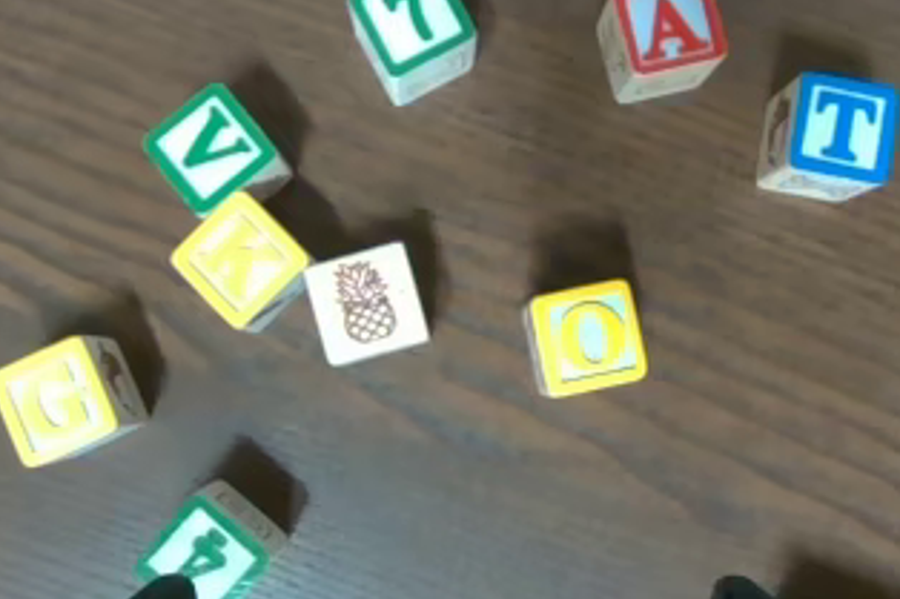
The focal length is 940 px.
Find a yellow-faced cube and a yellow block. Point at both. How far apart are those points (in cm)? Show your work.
Yellow-faced cube: pixel (586, 339), depth ≈ 27.1 cm
Yellow block: pixel (242, 259), depth ≈ 27.3 cm
Offset across the image ≈ 10.3 cm
Depth offset = 27.3 - 27.1 = 0.2 cm
Straight-line distance = sqrt(offset across the image^2 + depth offset^2) = sqrt(10.3^2 + 0.2^2) = 10.3 cm
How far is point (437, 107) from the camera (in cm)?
30.7
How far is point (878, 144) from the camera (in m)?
0.28
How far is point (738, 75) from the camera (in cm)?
30.9
